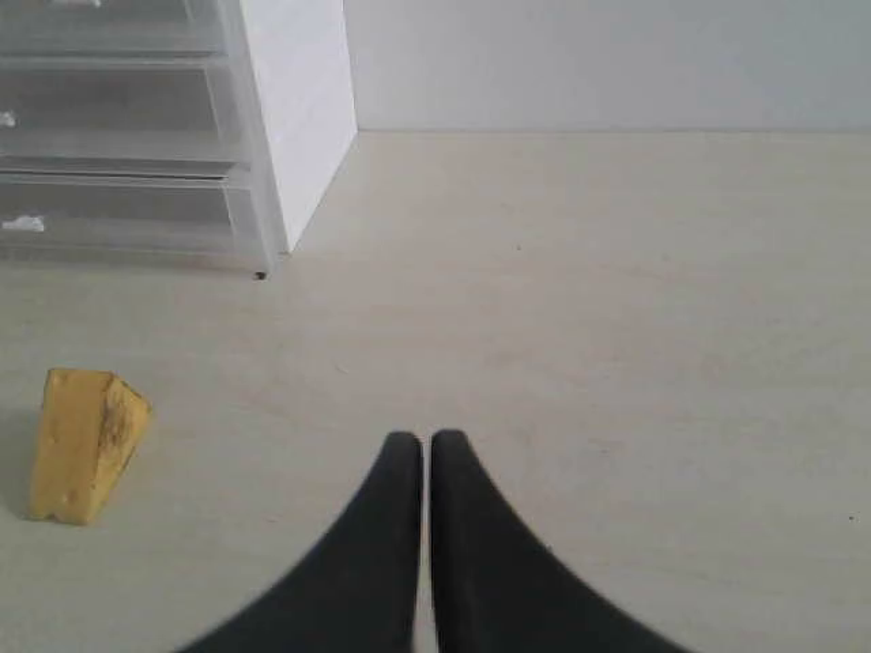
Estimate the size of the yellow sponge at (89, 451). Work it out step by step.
Real size: about 7.2 cm
Endpoints: (79, 525), (102, 370)
Size in the image = sqrt((102 - 79)^2 + (525 - 370)^2) = 157 px
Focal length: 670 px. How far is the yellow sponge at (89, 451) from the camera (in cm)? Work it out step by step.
Depth = focal length * real size / size in the image = 670 * 7.2 / 157 = 30.7 cm
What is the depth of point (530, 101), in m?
0.644
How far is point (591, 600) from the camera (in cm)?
6.8
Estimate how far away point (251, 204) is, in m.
0.447
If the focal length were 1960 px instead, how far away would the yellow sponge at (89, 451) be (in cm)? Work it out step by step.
Depth = focal length * real size / size in the image = 1960 * 7.2 / 157 = 89.9 cm
